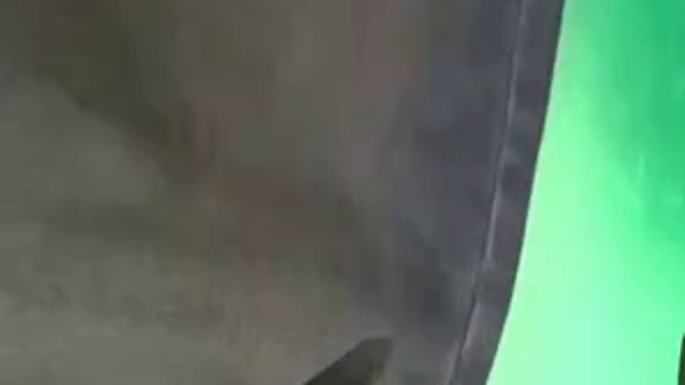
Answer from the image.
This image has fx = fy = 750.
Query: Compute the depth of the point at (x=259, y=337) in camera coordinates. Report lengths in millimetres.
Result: 231 millimetres
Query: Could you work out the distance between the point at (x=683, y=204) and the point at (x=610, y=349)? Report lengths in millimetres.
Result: 60 millimetres
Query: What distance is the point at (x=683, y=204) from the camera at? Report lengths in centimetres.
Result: 25.5 centimetres
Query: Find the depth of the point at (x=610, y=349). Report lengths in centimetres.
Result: 24.9 centimetres
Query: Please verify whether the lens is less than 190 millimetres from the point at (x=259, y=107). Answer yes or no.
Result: no
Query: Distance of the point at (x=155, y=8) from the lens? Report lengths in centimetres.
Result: 23.4 centimetres
